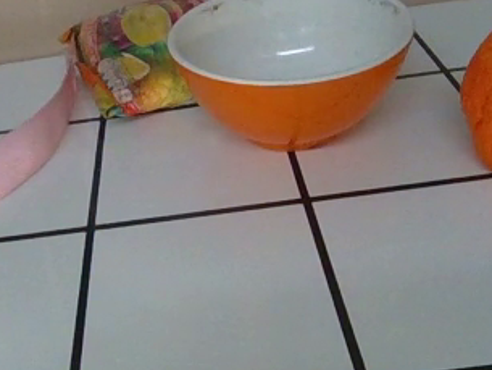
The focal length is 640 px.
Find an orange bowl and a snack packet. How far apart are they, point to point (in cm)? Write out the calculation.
Orange bowl: pixel (292, 55), depth ≈ 34.5 cm
Snack packet: pixel (131, 55), depth ≈ 37.5 cm
Offset across the image ≈ 9.0 cm
Depth offset = 37.5 − 34.5 = 3.0 cm
Distance = √(offset across the image² + depth offset²) = √(9.0² + 3.0²) = 9.5 cm
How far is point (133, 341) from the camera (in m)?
0.24
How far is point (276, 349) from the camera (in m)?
0.23
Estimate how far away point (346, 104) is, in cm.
28.1
